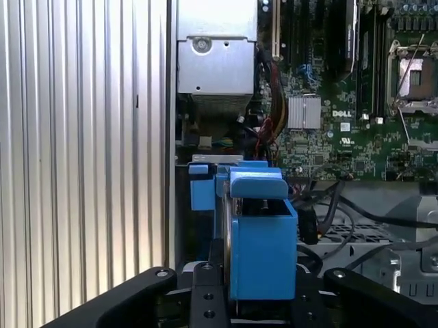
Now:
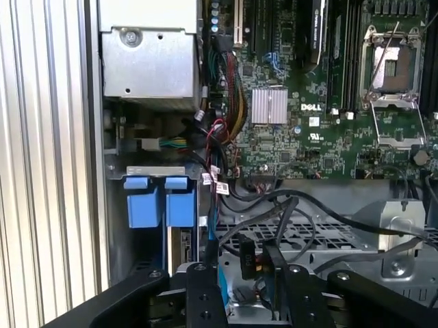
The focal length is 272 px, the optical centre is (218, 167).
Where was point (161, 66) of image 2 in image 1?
[226, 68]
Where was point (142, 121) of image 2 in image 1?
[197, 122]
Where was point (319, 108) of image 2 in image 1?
[349, 115]
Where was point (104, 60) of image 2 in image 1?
[179, 63]
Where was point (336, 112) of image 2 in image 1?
[366, 117]
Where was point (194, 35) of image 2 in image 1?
[254, 42]
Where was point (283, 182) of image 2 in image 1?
[317, 183]
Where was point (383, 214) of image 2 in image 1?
[419, 209]
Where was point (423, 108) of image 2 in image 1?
out of view
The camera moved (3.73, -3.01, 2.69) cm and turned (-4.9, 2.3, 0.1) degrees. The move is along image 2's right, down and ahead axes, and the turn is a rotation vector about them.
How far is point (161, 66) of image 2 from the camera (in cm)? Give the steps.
Match in image 1: (226, 68)
Lens distortion: small
With the camera's turn undone = (226, 68) rotated by (4.9, -2.3, -0.1) degrees = (215, 41)
Shift in x = 215 − 161 = 54 px
Pixels from centre = 215 − 218 = -3 px
Depth = (focal length × move right − pixels from centre × move ahead) / shift = (272 × 3.73 − (-3) × 2.69) / 54 = (1014.56 − (-8.07)) / 54 = 1022.63 / 54 = 18.9 cm
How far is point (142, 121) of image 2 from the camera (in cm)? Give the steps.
Match in image 1: (197, 122)
Lens distortion: small
With the camera's turn undone = (197, 122) rotated by (4.9, -2.3, -0.1) degrees = (185, 98)
Shift in x = 185 − 142 = 43 px
Pixels from centre = 185 − 218 = -33 px
Depth = (focal length × move right − pixels from centre × move ahead) / shift = (272 × 3.73 − (-33) × 2.69) / 43 = (1014.56 − (-88.77)) / 43 = 1103.33 / 43 = 25.7 cm
